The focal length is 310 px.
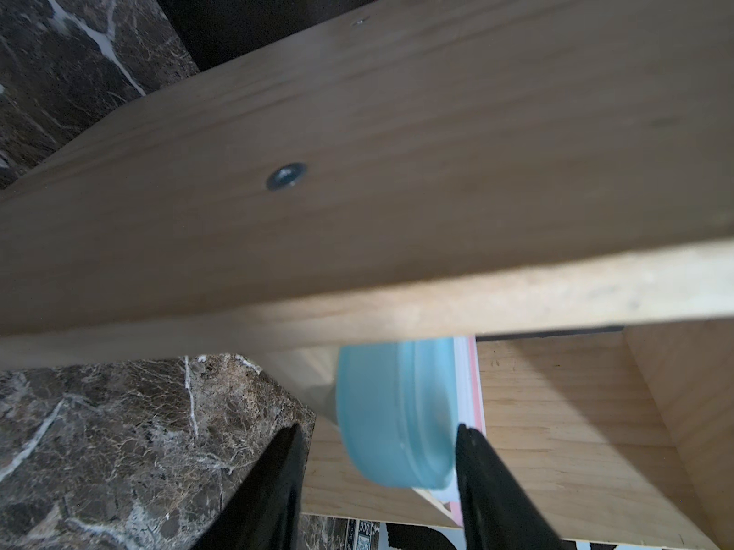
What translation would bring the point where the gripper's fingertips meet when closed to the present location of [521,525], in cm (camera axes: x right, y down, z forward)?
(2.4, -0.3, -3.8)

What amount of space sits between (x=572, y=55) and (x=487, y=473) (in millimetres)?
90

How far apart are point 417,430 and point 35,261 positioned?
117 mm

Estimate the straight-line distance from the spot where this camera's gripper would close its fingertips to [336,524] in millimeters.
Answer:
475

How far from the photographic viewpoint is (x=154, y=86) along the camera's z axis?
27.9 centimetres

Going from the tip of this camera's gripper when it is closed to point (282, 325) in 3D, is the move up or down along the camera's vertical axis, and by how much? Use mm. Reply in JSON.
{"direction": "up", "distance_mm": 40}

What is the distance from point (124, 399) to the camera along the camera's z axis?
0.756 ft

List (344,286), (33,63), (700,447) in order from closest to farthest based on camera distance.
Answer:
(344,286)
(33,63)
(700,447)

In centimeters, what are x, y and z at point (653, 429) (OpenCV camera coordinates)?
(29.7, 15.0, 30.6)

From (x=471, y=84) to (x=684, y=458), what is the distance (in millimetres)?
406

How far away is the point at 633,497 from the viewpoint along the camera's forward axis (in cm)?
28.4

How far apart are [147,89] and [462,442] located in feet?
1.125

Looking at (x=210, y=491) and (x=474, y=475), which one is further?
(x=210, y=491)

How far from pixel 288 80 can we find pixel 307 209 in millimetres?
94

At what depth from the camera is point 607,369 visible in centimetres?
35.4

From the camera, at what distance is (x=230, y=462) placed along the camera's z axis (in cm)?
30.6

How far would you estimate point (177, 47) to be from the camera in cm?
30.4

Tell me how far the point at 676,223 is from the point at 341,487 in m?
0.438

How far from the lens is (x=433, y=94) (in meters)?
0.075

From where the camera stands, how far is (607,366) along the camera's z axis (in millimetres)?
356

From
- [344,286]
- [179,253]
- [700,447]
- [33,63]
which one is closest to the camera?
[344,286]

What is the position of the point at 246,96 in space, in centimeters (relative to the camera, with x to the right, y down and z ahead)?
(-5.2, -7.2, 13.5)

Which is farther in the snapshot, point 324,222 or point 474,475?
point 474,475

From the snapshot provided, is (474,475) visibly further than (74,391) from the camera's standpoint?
No

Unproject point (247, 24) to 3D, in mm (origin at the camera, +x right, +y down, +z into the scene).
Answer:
(-123, -243, 322)

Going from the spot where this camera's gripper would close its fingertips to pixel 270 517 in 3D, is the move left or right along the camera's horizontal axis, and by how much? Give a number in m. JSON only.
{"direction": "left", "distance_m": 0.030}

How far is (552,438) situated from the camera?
1.101 ft
